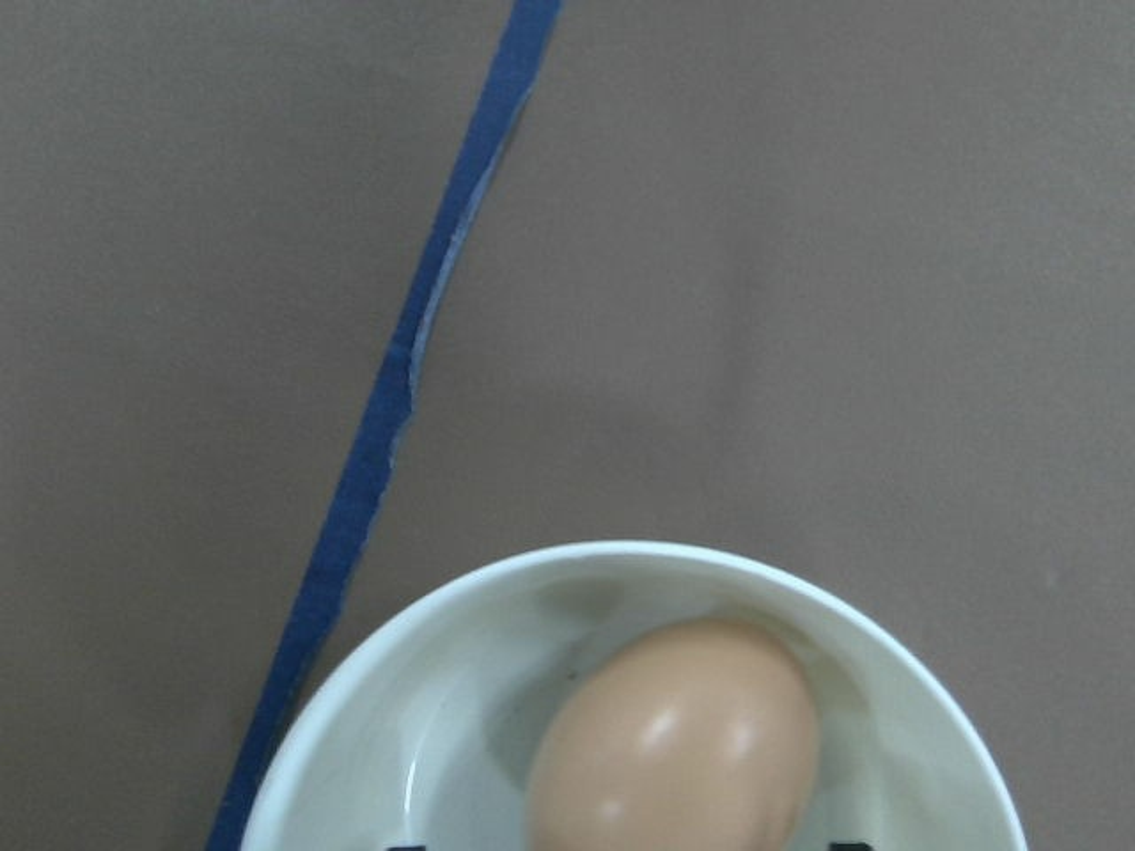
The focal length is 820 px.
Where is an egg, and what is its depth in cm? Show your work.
Location: (673, 734)
Edge pixels: (545, 734), (820, 734)
Size in the image = 820 - 545 = 275 px
Real size ≈ 5.1 cm
Depth = focal length × real size / size in the image = 820 × 5.1 / 275 = 15.2 cm
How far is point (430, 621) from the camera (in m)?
0.150
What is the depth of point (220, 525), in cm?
17.6
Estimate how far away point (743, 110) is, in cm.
17.7
